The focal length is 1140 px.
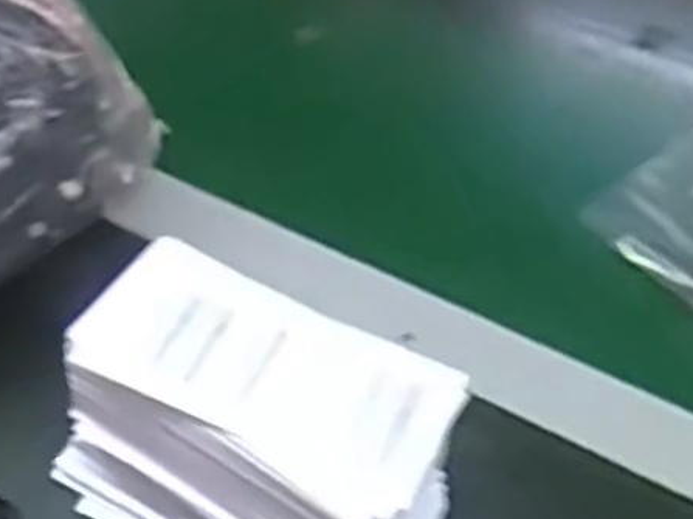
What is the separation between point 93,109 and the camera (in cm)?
45.5

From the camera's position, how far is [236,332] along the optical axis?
380 millimetres

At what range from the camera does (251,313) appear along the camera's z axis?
0.387 metres

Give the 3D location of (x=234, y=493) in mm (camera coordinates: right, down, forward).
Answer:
(-37, 77, 373)

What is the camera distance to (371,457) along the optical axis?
1.156 ft

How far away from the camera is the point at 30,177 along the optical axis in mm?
431

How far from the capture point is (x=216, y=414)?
36.1 centimetres

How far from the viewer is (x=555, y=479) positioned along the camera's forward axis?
44.3 cm

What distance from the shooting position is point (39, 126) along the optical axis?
425mm

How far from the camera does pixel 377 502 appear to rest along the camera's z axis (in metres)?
0.342
